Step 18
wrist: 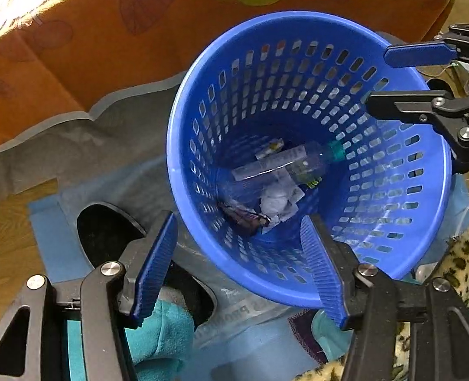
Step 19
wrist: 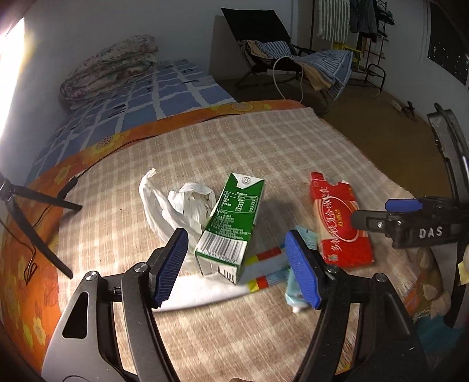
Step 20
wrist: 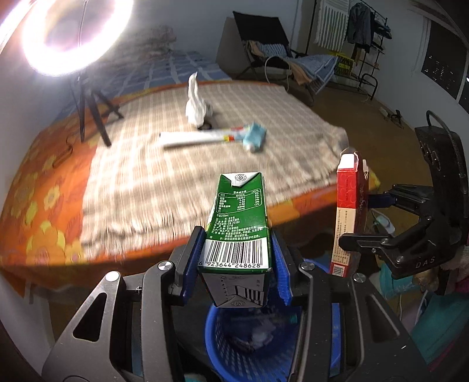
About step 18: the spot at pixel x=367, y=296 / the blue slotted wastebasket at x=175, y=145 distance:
150 millimetres.
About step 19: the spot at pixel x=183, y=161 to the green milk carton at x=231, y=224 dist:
195 millimetres.
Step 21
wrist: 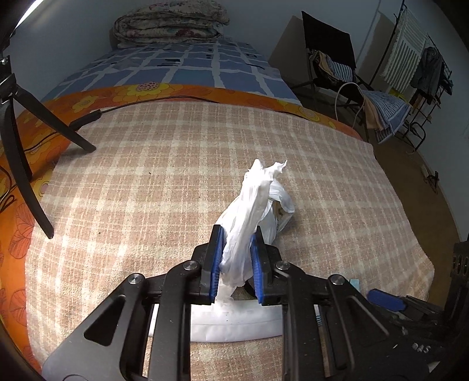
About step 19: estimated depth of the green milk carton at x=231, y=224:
165 millimetres.
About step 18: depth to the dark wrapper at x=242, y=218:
398 millimetres.
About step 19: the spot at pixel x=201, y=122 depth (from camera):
382 millimetres.
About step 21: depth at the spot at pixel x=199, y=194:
194 millimetres.
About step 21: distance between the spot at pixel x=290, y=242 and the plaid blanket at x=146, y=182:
172 millimetres.
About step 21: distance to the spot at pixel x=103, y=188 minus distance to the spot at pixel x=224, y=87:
-272 millimetres.
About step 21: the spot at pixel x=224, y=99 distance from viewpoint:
346 millimetres.
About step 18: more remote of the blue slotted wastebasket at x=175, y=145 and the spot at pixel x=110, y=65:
The spot at pixel x=110, y=65.
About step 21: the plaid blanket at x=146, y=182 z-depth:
188 millimetres.
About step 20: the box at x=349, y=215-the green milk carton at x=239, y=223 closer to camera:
The green milk carton.
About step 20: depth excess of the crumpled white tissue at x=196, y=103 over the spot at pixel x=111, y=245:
126 millimetres.
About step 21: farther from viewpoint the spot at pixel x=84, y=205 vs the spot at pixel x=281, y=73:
The spot at pixel x=281, y=73.
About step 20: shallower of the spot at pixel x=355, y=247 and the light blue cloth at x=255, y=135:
The spot at pixel x=355, y=247.
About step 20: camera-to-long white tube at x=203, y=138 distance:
365 millimetres.
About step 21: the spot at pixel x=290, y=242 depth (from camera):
182 millimetres.
